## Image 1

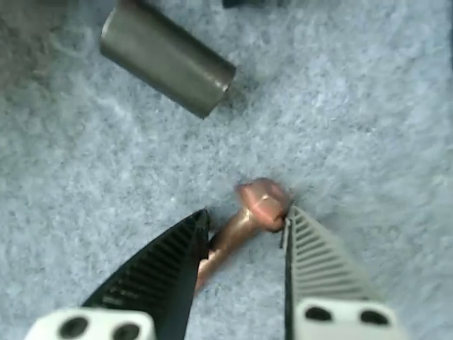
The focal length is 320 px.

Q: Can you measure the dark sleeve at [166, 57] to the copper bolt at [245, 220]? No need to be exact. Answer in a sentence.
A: My estimate is 6 cm.
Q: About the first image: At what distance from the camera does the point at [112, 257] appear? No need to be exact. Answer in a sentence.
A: I'd say 13 cm.
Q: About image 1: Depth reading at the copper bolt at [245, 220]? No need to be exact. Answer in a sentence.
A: I'd say 11 cm.
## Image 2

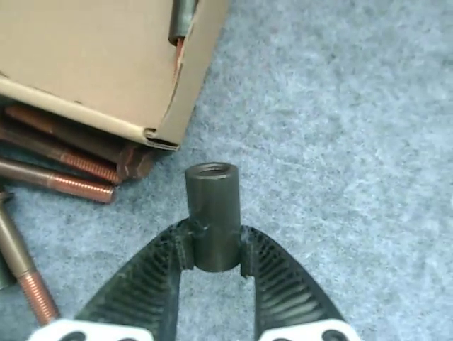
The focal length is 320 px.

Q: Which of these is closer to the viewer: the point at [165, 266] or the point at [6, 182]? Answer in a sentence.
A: It's the point at [165, 266].
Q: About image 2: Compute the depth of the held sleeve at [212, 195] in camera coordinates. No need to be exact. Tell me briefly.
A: About 10 cm.
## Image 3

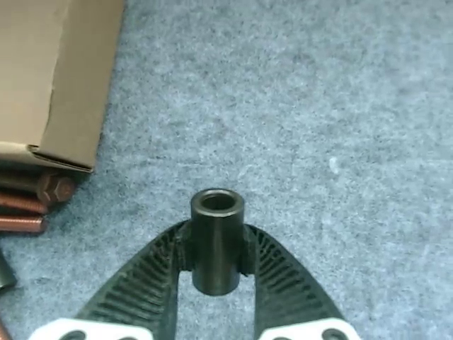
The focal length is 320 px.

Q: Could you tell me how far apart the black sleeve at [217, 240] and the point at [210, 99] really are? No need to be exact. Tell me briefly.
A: About 10 cm, straight-line.
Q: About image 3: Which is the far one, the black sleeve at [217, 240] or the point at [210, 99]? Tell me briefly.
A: The point at [210, 99], by depth.
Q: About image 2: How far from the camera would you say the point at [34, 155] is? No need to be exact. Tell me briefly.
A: Close to 16 cm.
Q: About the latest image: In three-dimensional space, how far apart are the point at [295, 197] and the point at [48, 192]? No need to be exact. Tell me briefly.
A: Just about 13 cm.
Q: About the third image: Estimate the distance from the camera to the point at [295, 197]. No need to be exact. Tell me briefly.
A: Looks like 17 cm.
